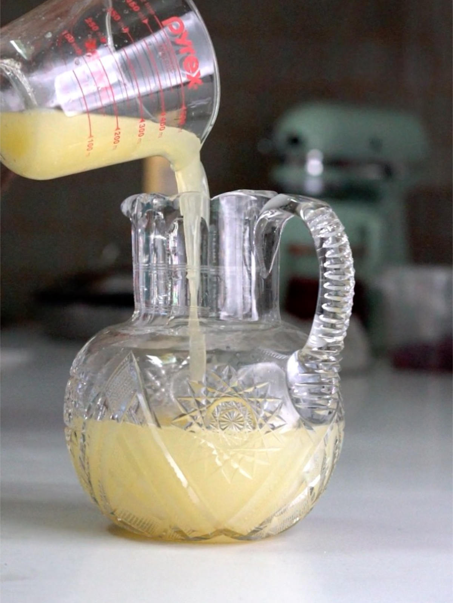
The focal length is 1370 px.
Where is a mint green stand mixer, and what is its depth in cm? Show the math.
Pixel: (350, 185)
Opposite edges: (343, 105), (374, 348)
Apparent size = √((374 − 343)² + (348 − 105)²) = 245 px
Physical size ≈ 28.6 cm
Depth = focal length × physical size ÷ apparent size = 1370 × 28.6 ÷ 245 = 159.9 cm
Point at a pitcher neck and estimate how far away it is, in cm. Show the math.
Pixel: (210, 264)
Opposite edges: (133, 236), (278, 287)
Apparent size = √((278 − 133)² + (287 − 236)²) = 154 px
Physical size ≈ 10.8 cm
Depth = focal length × physical size ÷ apparent size = 1370 × 10.8 ÷ 154 = 96.1 cm
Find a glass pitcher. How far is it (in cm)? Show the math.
Pixel: (236, 381)
Opposite edges: (171, 538), (262, 193)
Apparent size = √((262 − 171)² + (538 − 193)²) = 357 px
Physical size ≈ 24.2 cm
Depth = focal length × physical size ÷ apparent size = 1370 × 24.2 ÷ 357 = 92.9 cm
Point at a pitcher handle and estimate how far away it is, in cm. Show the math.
Pixel: (328, 310)
Opposite edges: (314, 199), (325, 420)
Apparent size = √((325 − 314)² + (420 − 199)²) = 221 px
Physical size ≈ 14.9 cm
Depth = focal length × physical size ÷ apparent size = 1370 × 14.9 ÷ 221 = 92.4 cm
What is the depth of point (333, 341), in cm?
91.6
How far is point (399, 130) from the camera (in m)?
1.608
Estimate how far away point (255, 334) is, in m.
0.946
